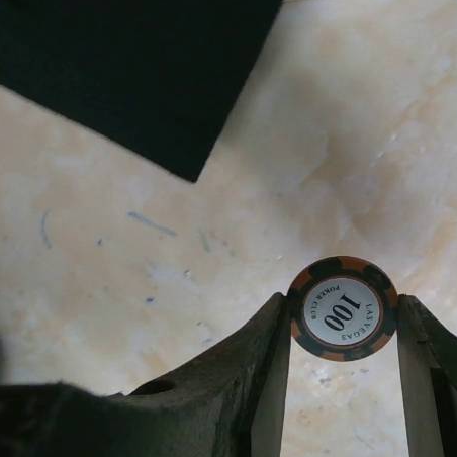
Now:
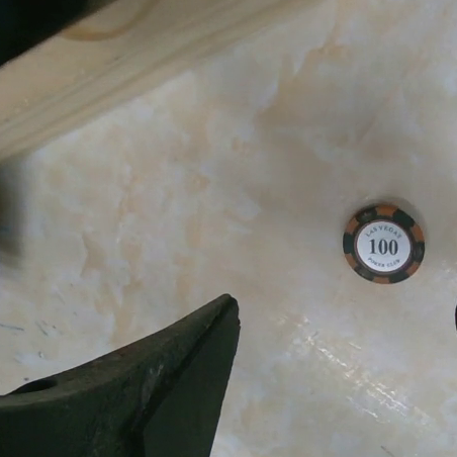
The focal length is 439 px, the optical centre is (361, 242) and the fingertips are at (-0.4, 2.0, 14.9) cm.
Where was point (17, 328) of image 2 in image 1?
[168, 230]
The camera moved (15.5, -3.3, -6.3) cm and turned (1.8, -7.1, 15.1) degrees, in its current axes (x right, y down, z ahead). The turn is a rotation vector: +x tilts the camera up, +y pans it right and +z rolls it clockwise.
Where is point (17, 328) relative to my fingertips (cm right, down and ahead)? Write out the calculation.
Match in image 1: (168, 230)
Lens distortion: small
With the camera's turn undone = (168, 230) rotated by (-1.8, 7.1, -15.1) degrees = (234, 285)
Disparity in x = 234 - 17 = 217 px
Pixels from centre = 234 - 361 = -127 px
Depth = (focal length × move right - pixels from centre × move ahead) / disparity = (439 × 15.5 - (-127) × (-6.3)) / 217 = (6804.5 - 800.1) / 217 = 6004.4 / 217 = 27.7 cm
Right of the camera ≈ -22.1 cm
Down from the camera ≈ 5.5 cm
From the fingertips = (right, down, depth) - fingertips = (-22.1, 5.5, 27.7) - (-0.4, 2.0, 14.9) = (-21.7, 3.5, 12.8) cm
Would the fingertips close on that exact spot? no
